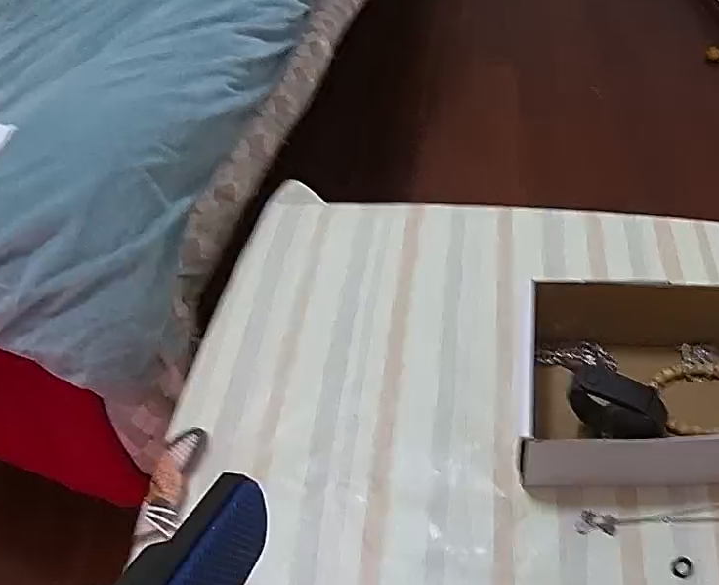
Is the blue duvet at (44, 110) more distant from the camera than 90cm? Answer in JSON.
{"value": false}
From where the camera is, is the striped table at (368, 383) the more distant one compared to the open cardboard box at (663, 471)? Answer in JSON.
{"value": true}
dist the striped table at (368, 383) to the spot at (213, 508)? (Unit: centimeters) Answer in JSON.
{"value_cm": 34.2}
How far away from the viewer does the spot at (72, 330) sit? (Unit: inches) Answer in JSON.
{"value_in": 17.8}
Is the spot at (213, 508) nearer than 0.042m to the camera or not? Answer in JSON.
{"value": false}
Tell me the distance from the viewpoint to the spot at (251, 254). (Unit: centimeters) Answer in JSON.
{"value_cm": 55.6}
